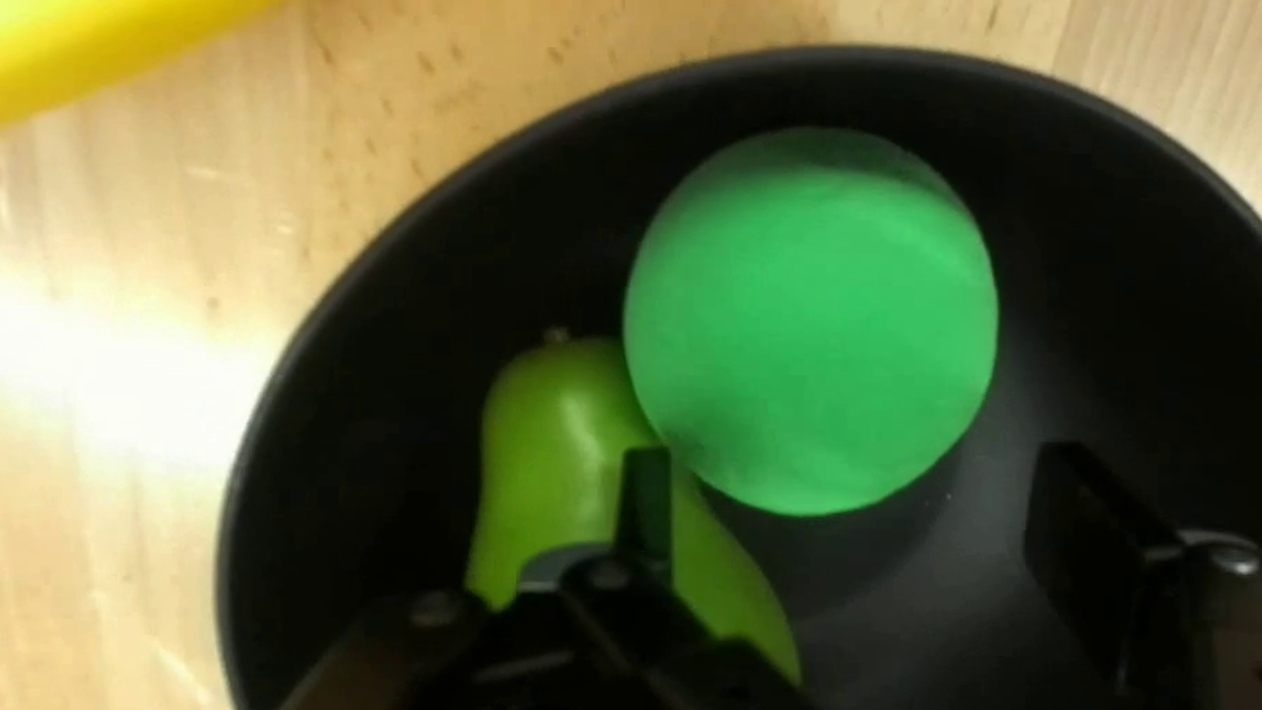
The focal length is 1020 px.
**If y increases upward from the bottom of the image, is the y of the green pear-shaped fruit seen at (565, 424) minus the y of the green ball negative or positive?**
Negative

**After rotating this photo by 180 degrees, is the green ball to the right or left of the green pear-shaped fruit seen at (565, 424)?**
Left

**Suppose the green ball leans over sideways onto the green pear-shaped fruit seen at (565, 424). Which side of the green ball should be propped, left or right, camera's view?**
Left

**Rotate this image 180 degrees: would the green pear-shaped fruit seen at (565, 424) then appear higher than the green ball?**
Yes

